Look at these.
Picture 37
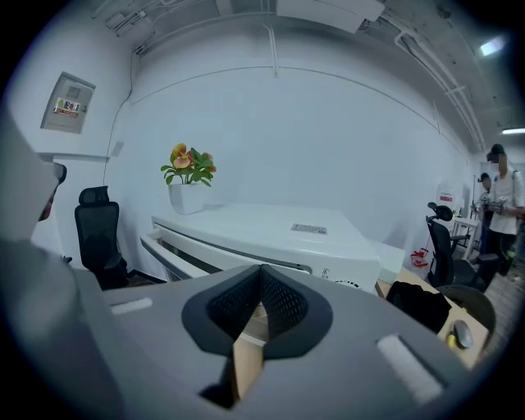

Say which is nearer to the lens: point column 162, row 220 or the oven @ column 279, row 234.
The oven @ column 279, row 234.
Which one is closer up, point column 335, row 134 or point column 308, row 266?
Point column 308, row 266.
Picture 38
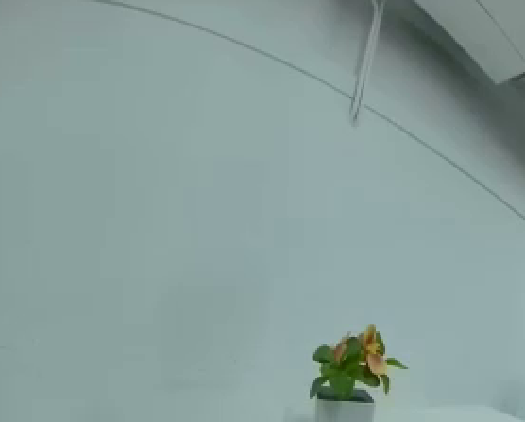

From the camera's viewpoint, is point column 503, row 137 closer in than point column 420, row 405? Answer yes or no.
No.
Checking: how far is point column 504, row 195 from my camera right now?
145 centimeters.
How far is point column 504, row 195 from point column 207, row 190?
176 centimeters.
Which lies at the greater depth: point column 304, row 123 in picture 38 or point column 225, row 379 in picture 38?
Point column 304, row 123 in picture 38.
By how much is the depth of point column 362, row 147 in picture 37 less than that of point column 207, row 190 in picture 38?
43 centimeters.
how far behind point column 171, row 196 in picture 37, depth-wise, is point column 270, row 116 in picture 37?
39 centimeters.
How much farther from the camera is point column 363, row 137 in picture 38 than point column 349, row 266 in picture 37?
110 centimeters.
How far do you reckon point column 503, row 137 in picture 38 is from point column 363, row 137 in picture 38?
134 centimeters.
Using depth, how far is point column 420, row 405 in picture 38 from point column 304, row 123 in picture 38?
125 centimeters.
